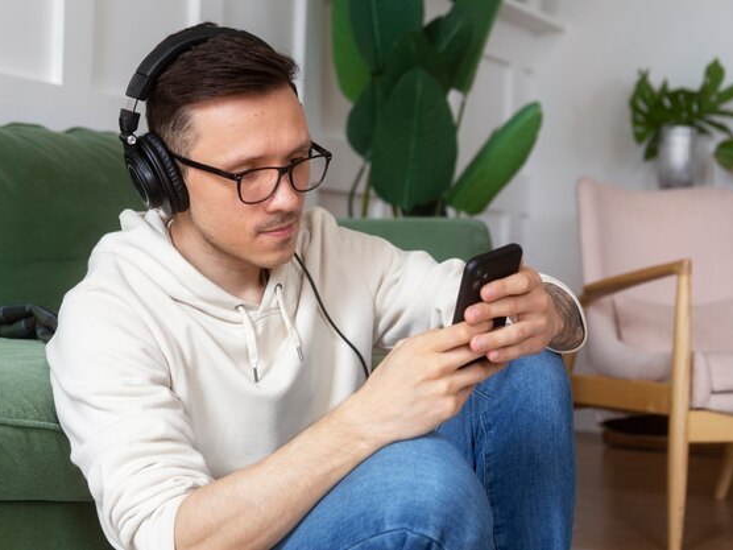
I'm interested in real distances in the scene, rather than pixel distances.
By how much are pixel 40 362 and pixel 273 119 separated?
1.27ft

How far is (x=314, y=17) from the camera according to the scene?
123 inches

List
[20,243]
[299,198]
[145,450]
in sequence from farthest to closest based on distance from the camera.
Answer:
[20,243]
[299,198]
[145,450]

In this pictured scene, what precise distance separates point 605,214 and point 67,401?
91.1 inches

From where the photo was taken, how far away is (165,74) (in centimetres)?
114

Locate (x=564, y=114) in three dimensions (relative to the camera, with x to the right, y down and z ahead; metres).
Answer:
(0.76, -0.62, 4.33)

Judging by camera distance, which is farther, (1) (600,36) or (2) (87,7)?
(1) (600,36)

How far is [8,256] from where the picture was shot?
66.4 inches

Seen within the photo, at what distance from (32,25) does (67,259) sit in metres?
0.64

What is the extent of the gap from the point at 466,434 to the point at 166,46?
1.79ft

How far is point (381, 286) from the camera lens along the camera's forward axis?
1386mm

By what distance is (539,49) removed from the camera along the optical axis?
14.2 feet

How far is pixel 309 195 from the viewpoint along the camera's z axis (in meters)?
3.08

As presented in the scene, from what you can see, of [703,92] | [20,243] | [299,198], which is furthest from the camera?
[703,92]

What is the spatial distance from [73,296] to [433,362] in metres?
0.37

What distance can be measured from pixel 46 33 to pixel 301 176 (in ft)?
4.13

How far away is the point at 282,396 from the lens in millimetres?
1164

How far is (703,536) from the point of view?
2.61 meters

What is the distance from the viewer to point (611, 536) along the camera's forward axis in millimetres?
2557

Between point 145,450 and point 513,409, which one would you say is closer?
point 145,450

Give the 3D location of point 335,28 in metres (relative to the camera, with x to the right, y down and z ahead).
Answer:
(-0.08, -0.62, 2.85)

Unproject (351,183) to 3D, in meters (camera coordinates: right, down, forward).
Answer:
(-0.04, -0.27, 3.34)
